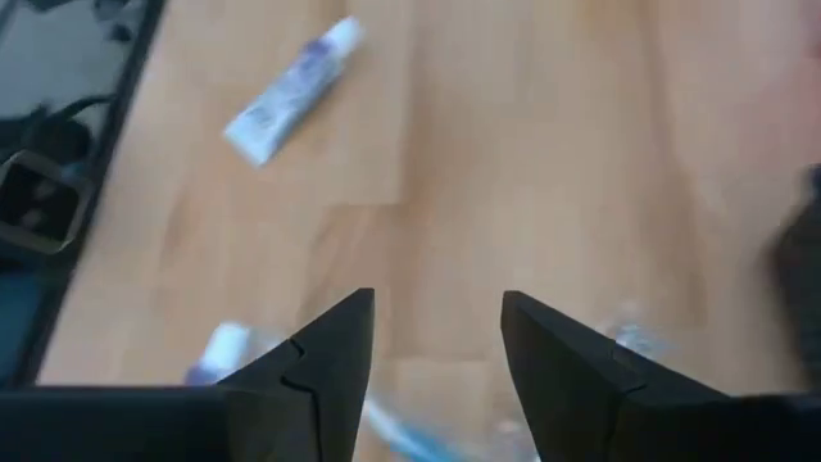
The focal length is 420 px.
Operator: what's the in-plane offset to the white cap seen at (343, 37) from the tool tip's line
[inches] Just the number. Count right and down as positive.
Robot: -1.9, -3.1
Operator: What's the approach distance from the fingertips to the white cap seen at (343, 37), in inches? Just the number.
Robot: 7.0
